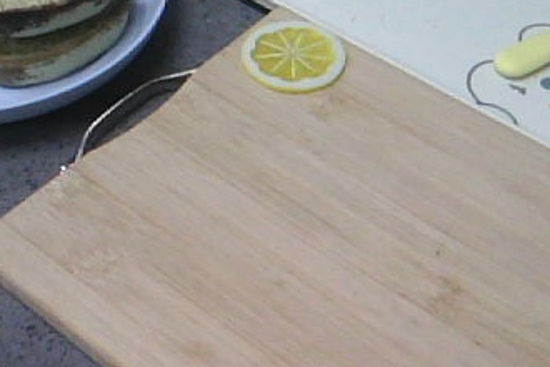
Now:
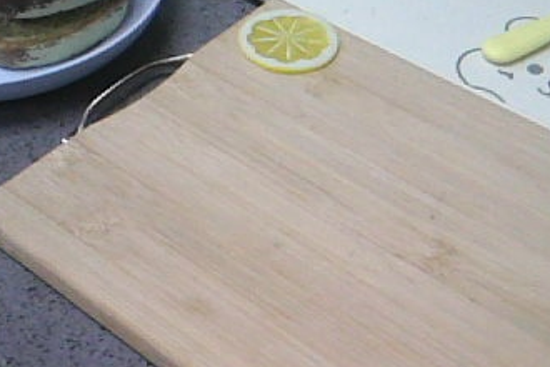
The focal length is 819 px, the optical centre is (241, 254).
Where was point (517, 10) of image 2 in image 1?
[532, 16]
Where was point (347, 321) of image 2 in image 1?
[349, 366]
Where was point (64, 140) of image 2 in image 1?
[63, 168]
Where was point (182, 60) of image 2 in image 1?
[184, 77]
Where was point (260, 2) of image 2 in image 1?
[266, 10]
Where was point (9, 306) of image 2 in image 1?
[7, 345]
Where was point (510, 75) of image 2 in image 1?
[523, 91]
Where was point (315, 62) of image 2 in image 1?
[321, 80]
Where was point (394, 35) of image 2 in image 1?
[402, 45]
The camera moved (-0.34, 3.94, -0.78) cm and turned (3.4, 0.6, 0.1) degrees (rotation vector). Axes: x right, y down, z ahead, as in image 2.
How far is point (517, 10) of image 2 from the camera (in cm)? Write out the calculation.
In image 1: (532, 16)
Lens distortion: small
Corrected for the turn = (532, 16) rotated by (-3.4, -0.6, -0.1) degrees = (518, 68)
Parallax in y = 68 - 10 = 58 px
Pixels from centre = 68 - 254 = -186 px
Depth = (focal length * move down - pixels from centre * move ahead) / parallax = (819 * 3.94 - (-186) * (-0.78)) / 58 = (3226.86 - 145.08) / 58 = 3081.78 / 58 = 53.1 cm
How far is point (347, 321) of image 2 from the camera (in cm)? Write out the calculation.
In image 1: (349, 366)
Lens distortion: small
Corrected for the turn = (349, 366) rotated by (-3.4, -0.6, -0.1) degrees = (342, 416)
Parallax in y = 416 - 321 = 95 px
Pixels from centre = 416 - 254 = 162 px
Depth = (focal length * move down - pixels from centre * move ahead) / parallax = (819 * 3.94 - 162 * (-0.78)) / 95 = (3226.86 - (-126.36)) / 95 = 3353.22 / 95 = 35.3 cm
